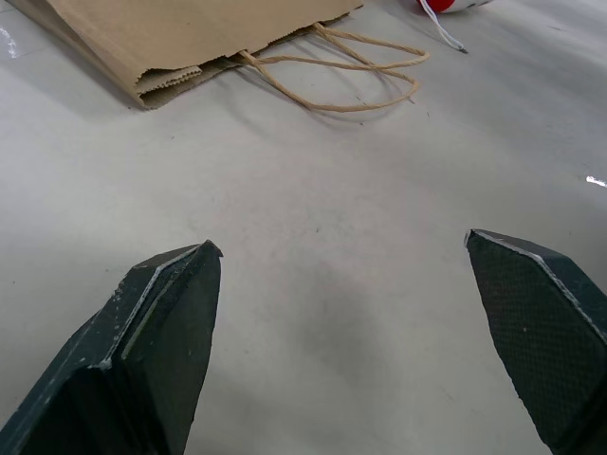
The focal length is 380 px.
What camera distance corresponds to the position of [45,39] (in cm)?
18.3

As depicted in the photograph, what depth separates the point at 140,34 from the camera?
173mm

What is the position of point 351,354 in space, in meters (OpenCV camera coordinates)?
(0.016, 0.042, 0.124)

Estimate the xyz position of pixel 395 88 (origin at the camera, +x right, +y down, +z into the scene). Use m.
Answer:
(0.057, -0.087, 0.231)

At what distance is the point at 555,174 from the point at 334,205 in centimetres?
14.8

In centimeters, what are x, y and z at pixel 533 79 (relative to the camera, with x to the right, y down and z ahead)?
(18.2, -11.8, 29.2)

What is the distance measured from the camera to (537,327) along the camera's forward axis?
0.071 m

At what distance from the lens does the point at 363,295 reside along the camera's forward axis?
0.139 m

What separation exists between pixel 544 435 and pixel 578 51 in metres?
0.414

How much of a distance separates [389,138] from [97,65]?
5.76 inches

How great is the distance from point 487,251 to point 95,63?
18.1 centimetres

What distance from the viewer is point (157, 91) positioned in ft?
0.585

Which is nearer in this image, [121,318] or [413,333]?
[121,318]

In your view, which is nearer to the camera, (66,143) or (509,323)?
(509,323)

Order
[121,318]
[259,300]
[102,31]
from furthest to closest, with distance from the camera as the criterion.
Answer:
[102,31] > [259,300] > [121,318]

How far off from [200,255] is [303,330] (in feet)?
0.179

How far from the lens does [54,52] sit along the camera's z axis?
0.587ft

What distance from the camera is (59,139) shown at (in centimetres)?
14.9

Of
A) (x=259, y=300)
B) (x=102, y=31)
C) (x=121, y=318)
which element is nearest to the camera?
(x=121, y=318)

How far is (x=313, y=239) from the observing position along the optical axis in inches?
5.86

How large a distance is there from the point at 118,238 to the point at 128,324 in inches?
3.08

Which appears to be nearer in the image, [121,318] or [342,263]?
[121,318]

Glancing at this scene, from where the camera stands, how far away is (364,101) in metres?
0.215
